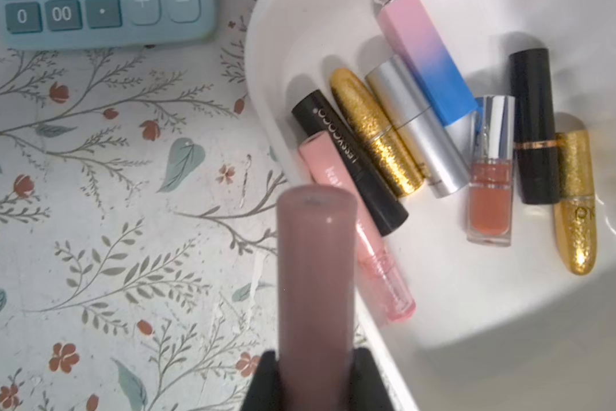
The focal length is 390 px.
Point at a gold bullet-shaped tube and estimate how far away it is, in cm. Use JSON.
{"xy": [363, 113], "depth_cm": 20.2}
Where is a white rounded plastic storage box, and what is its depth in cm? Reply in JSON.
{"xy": [555, 376], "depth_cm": 20.6}
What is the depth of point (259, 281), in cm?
22.1
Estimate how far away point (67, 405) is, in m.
0.217
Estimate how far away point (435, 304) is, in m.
0.220
